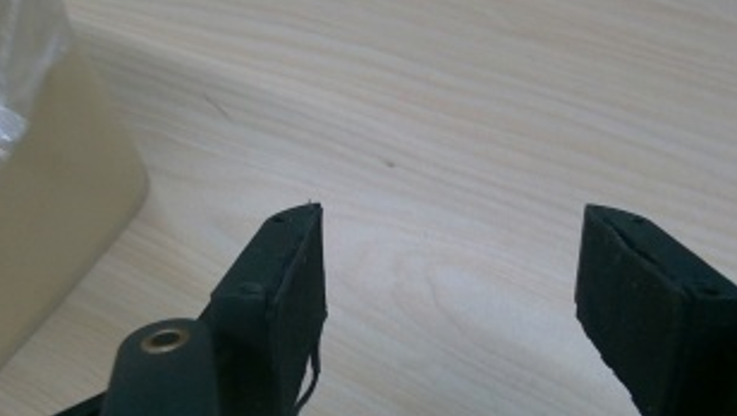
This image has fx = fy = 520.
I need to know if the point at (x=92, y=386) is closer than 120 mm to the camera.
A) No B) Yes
A) No
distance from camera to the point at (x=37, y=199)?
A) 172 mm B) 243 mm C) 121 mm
A) 172 mm
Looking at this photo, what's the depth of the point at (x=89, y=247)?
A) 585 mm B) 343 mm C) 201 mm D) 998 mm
C) 201 mm
